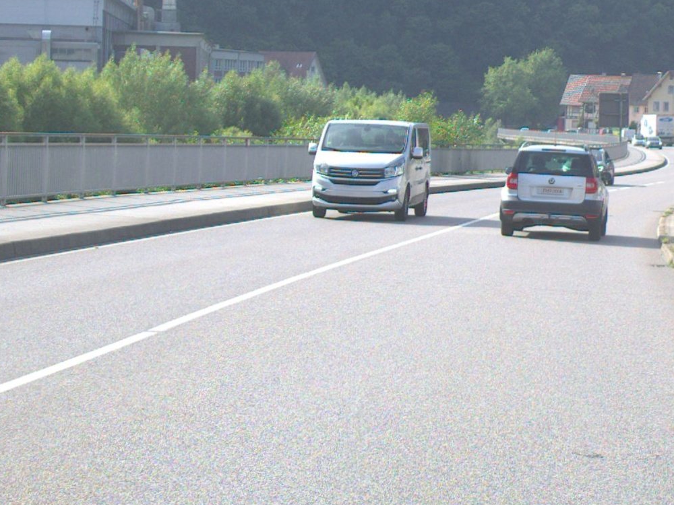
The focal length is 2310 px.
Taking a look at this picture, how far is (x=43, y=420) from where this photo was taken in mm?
11724

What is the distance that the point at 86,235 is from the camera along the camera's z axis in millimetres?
29830

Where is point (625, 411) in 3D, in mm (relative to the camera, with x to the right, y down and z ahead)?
(1640, 898, 13127)

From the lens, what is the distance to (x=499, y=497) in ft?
31.7

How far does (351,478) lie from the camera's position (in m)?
10.1

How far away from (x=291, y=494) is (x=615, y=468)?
1877mm

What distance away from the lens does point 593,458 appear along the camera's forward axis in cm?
1101

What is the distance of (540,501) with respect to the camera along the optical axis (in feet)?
31.5

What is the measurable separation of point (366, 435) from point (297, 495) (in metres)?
2.09

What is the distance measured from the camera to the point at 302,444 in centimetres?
1125

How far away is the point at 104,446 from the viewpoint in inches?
430

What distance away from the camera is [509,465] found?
1072cm

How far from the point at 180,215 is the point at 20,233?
8271mm

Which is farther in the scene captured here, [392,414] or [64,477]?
[392,414]

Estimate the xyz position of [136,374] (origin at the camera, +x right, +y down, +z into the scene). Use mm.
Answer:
(-1221, 741, 14173)

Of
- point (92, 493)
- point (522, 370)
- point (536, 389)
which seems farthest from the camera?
point (522, 370)

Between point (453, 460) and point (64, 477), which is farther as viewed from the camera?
point (453, 460)

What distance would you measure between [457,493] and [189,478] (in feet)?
3.87

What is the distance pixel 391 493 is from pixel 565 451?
1789 millimetres

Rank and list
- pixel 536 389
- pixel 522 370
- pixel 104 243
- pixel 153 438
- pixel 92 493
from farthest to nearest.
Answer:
1. pixel 104 243
2. pixel 522 370
3. pixel 536 389
4. pixel 153 438
5. pixel 92 493

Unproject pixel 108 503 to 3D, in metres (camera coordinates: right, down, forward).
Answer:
(-0.91, 0.99, 9.26)

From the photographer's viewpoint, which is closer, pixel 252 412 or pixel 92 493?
pixel 92 493

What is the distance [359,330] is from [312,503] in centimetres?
846
